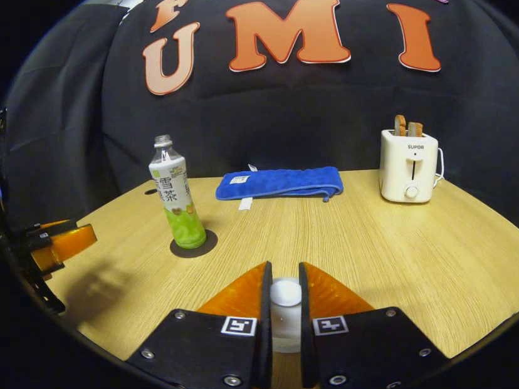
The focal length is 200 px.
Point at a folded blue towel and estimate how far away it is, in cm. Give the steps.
Pixel: (281, 183)
Edges: (216, 190), (341, 178)
Span in the image = √((341 − 216)² + (190 − 178)²) = 126 px
Physical span ≈ 37.5 cm
Depth = focal length × physical span / span in the image = 200 × 37.5 / 126 = 59.5 cm
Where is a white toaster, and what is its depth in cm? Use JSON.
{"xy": [408, 157], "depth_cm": 38.2}
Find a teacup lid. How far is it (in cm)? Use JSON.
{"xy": [285, 294], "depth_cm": 10.9}
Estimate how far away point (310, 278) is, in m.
0.118
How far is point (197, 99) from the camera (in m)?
0.627
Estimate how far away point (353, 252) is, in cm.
29.0
